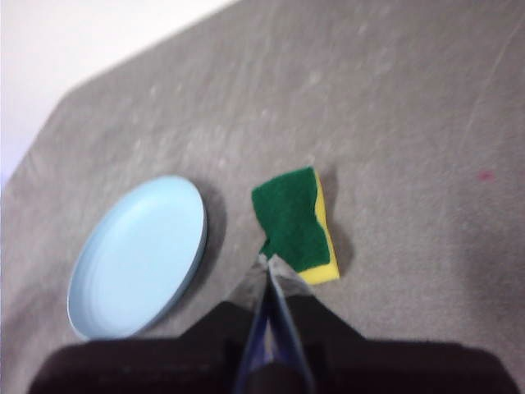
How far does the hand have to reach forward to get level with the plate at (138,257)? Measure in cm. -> 26.6 cm.
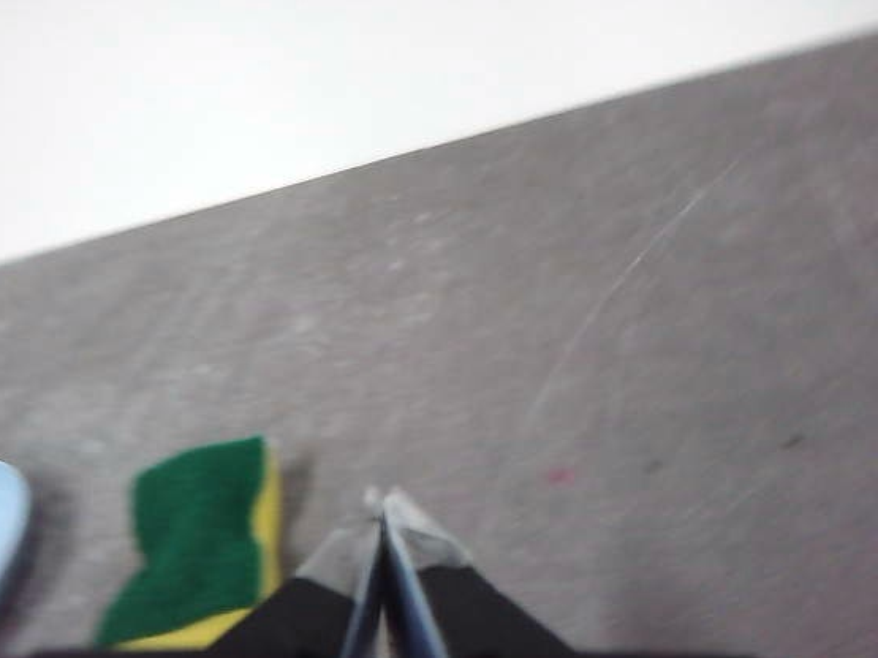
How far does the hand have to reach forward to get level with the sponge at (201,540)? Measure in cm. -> 13.3 cm.
